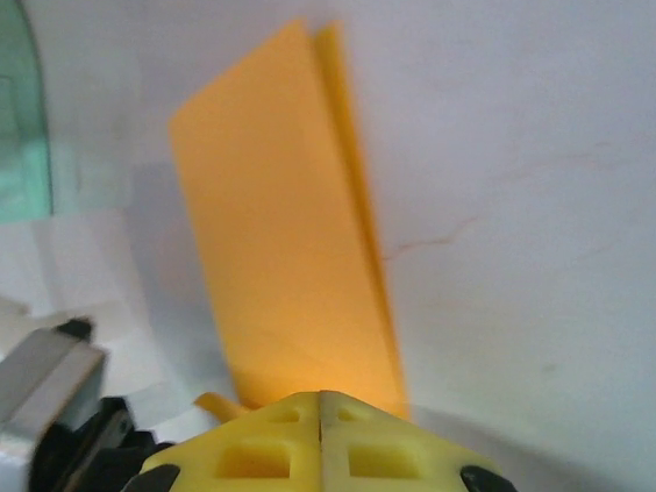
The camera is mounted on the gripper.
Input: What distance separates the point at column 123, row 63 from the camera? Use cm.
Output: 22.6 cm
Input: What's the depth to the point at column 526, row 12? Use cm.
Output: 7.0 cm
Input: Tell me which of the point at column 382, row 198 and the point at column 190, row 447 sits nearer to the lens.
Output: the point at column 190, row 447
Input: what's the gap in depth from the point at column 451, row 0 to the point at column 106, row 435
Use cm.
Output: 10.8 cm
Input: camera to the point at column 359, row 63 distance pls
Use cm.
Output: 9.9 cm
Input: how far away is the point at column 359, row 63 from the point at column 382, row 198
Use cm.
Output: 2.9 cm
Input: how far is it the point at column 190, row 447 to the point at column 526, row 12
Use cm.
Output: 8.3 cm
